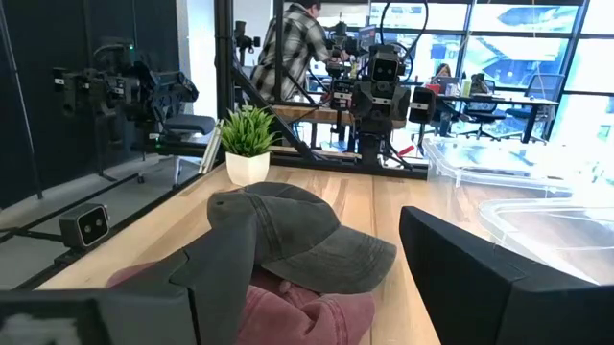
does the camera sit more than 4 ft from the point at (321, 30)
True or false? True.
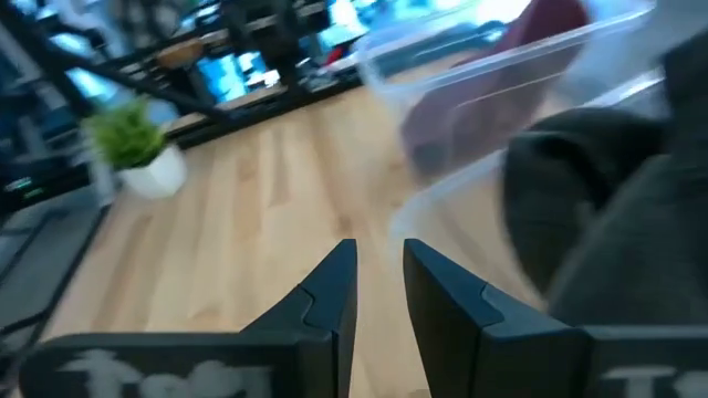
does the camera sit more than 0.5 ft from the point at (516, 61)
True or false? True.
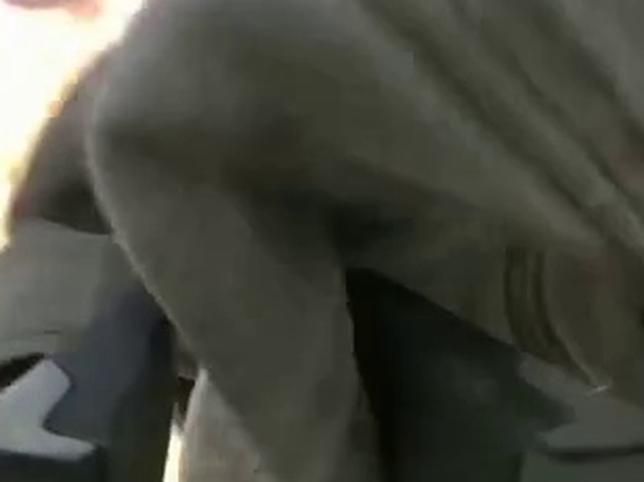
does the camera sit more than 0.58 ft from the point at (569, 237)
True or false? False.
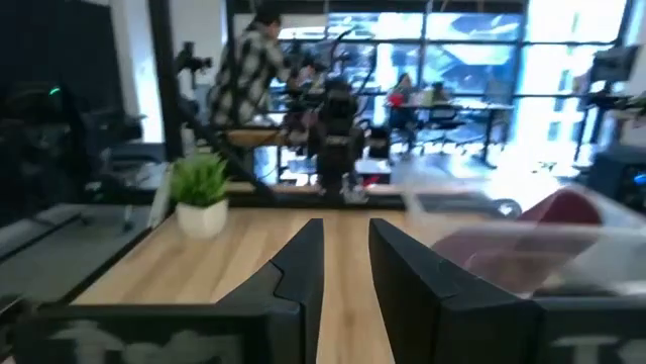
does the camera sit more than 9 ft from the point at (439, 128)
True or false? True.
